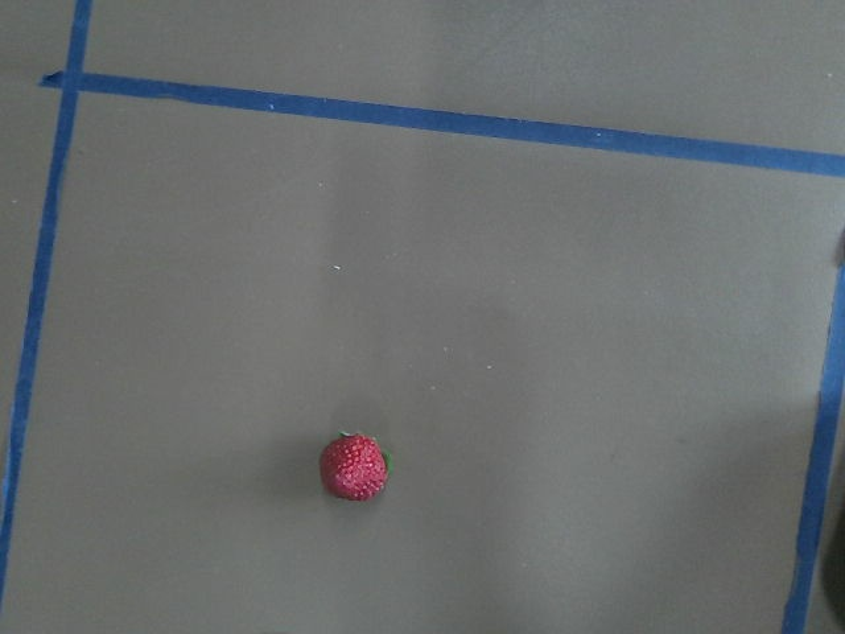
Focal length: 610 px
How wide is the strawberry from the gripper's point of view? (Unit: m) Roughly is fine.
=> About 0.03 m
distance from camera to the strawberry? (Unit: m) Roughly is fine.
=> About 0.28 m
